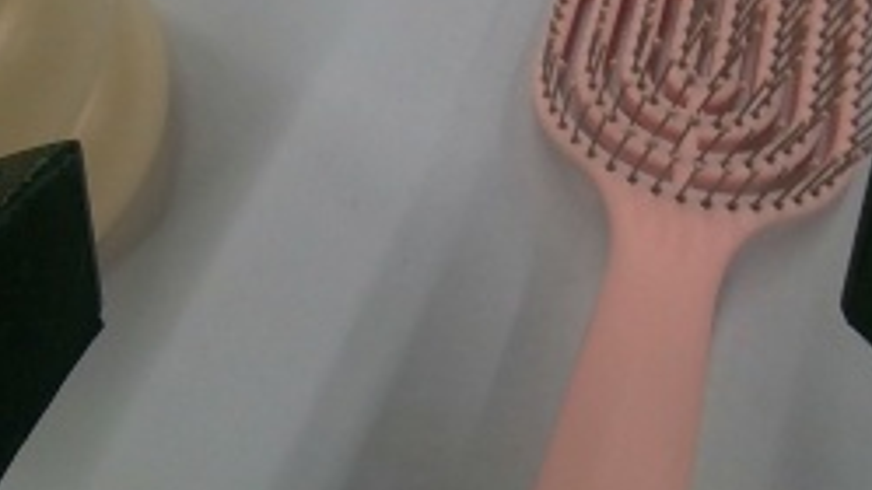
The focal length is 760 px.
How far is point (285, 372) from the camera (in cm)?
16.4
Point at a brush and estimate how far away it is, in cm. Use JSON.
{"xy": [716, 68], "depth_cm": 16.5}
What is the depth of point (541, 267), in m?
0.17
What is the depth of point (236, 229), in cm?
17.9
